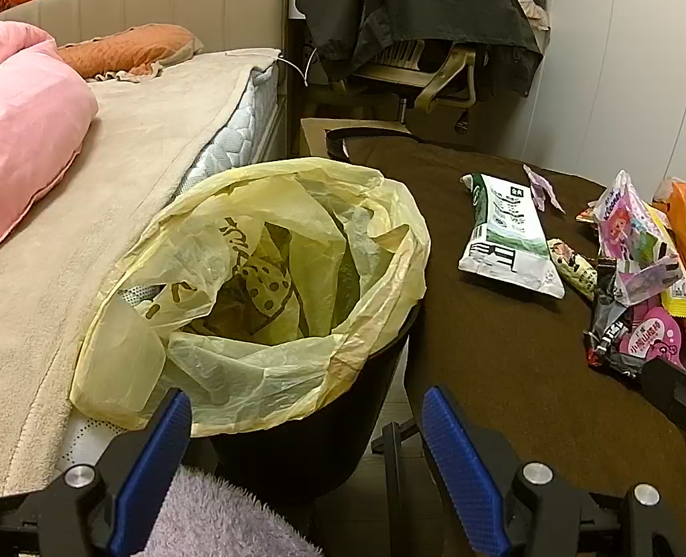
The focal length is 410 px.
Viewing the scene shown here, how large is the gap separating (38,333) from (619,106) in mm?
1291

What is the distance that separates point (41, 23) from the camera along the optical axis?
0.984 m

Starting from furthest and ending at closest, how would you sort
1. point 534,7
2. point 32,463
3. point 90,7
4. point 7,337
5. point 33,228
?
1. point 534,7
2. point 90,7
3. point 33,228
4. point 7,337
5. point 32,463

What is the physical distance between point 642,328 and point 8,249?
52.6 cm

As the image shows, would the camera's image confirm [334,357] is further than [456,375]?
No

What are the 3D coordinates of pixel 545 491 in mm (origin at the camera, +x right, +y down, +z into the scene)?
(42, 42, 67)

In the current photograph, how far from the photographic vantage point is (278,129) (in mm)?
1209

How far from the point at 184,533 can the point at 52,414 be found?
0.343ft

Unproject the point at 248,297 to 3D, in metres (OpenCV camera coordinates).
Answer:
(-0.083, 0.016, 0.355)

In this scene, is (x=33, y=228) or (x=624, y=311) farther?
(x=33, y=228)

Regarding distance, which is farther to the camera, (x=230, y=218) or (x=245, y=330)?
(x=245, y=330)

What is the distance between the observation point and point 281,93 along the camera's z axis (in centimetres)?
128.9

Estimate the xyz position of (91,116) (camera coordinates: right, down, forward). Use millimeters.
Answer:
(-377, -254, 506)

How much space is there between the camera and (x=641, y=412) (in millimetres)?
220

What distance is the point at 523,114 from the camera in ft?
4.799

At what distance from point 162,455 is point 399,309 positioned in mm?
200

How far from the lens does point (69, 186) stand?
14.73 inches

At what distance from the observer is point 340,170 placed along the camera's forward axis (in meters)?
0.374

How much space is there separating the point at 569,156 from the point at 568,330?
1169 mm

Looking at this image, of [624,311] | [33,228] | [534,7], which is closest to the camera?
[624,311]

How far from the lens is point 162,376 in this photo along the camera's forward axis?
0.780 ft

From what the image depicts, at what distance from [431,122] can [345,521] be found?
4.113 feet

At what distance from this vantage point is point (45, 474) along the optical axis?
151 millimetres
